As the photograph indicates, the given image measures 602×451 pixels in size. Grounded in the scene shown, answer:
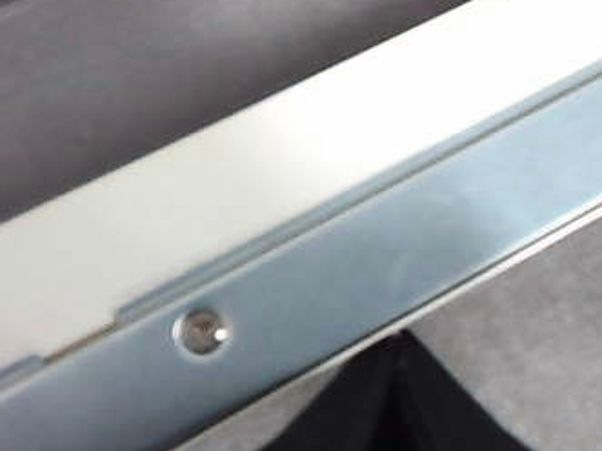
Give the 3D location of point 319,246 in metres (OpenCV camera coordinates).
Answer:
(0.003, 0.003, 0.123)

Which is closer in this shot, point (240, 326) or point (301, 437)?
point (301, 437)

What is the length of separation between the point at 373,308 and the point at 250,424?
6.0cm

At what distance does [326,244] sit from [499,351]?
70mm

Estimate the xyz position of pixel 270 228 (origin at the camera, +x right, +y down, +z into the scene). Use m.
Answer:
(-0.005, 0.000, 0.125)

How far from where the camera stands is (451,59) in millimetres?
131

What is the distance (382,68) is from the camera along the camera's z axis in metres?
0.130

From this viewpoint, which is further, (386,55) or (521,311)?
(521,311)

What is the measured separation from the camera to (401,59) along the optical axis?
13.1 centimetres

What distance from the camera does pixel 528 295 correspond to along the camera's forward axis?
0.582 ft

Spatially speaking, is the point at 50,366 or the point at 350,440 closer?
the point at 350,440

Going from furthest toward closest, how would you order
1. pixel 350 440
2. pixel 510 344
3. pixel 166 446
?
pixel 510 344 > pixel 166 446 > pixel 350 440

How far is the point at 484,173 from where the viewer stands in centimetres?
12.6

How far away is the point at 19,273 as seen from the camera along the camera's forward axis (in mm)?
123

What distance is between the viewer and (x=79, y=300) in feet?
0.401

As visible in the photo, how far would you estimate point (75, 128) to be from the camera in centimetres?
17.4

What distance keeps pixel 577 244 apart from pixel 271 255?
8.7 cm

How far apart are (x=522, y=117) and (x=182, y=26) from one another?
0.270 feet

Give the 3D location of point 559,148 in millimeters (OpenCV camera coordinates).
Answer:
(41, -12, 126)

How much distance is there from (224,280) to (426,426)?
3.9 cm

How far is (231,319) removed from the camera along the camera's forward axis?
121 millimetres

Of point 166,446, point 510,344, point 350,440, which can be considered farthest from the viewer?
point 510,344
